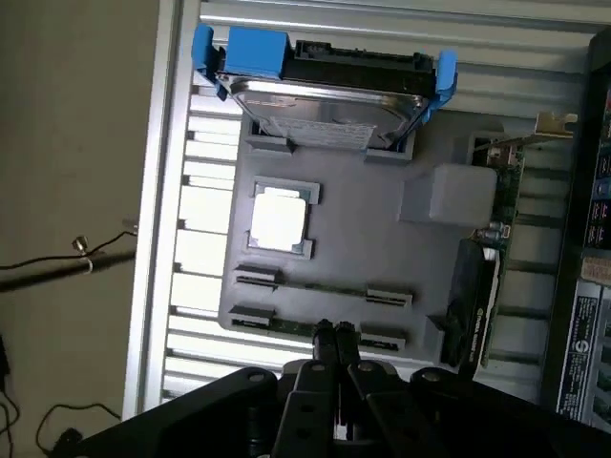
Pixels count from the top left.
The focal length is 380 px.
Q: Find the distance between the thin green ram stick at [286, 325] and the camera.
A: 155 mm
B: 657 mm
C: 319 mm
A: C
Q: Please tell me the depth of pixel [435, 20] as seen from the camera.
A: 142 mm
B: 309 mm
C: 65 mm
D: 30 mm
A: B
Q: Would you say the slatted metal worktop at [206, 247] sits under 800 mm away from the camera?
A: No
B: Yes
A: B
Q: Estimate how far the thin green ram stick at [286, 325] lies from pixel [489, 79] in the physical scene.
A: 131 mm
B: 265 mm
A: B
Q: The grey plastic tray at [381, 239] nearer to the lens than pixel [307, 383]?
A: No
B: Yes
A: A
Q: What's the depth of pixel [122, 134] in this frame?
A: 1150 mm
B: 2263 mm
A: A
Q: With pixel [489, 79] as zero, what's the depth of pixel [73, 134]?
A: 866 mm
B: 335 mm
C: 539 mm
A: A
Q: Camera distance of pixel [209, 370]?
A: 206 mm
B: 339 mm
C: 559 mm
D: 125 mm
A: B
